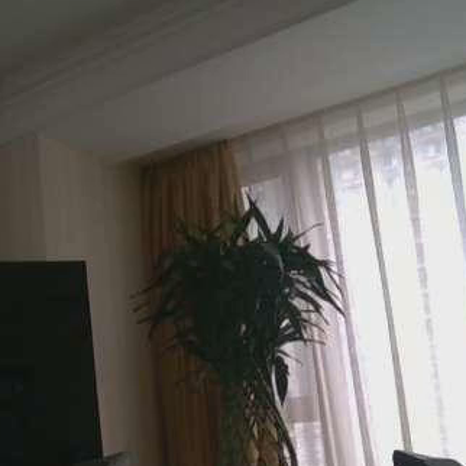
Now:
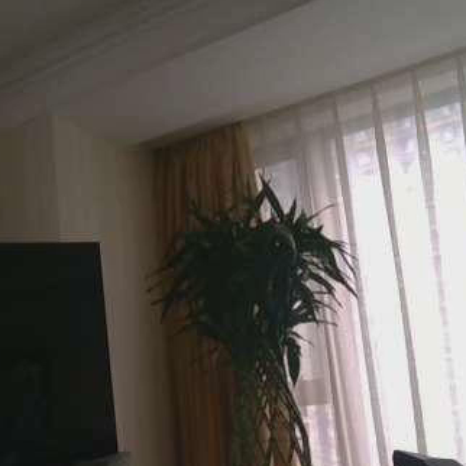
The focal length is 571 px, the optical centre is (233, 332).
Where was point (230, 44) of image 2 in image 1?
[217, 64]
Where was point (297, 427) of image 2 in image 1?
[285, 446]
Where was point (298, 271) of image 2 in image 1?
[286, 289]
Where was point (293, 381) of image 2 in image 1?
[280, 400]
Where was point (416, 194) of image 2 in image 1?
[401, 212]
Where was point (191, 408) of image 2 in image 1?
[179, 427]
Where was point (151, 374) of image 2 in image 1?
[138, 392]
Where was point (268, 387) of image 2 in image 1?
[256, 406]
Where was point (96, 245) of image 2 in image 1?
[82, 264]
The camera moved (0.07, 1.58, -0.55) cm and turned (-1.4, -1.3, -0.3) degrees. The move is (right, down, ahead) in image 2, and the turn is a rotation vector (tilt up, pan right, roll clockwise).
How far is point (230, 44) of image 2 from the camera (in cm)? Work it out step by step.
Same point in image 1: (217, 64)
Lens distortion: small
Without the rotation = (217, 64) rotated by (1.4, 1.3, 0.3) degrees = (231, 47)
Disparity in y = 47 - 44 = 3 px, too small to triangulate
Estimated depth: about 197.2 cm
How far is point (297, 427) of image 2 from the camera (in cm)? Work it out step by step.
Same point in image 1: (285, 446)
Lens distortion: small
Without the rotation = (285, 446) rotated by (1.4, 1.3, 0.3) degrees = (297, 432)
Disparity in y = 432 - 427 = 5 px, too small to triangulate
Estimated depth: about 198.4 cm
